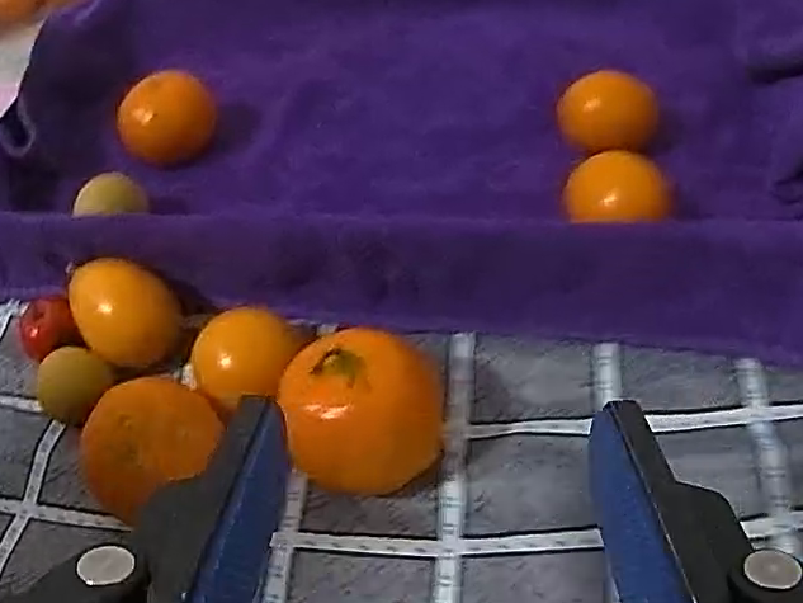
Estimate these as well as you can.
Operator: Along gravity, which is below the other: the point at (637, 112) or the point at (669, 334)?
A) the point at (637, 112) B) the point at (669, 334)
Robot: B)
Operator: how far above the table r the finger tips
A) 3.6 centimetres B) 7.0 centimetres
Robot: B)
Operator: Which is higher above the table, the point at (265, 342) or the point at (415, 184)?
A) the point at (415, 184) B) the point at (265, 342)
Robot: B)
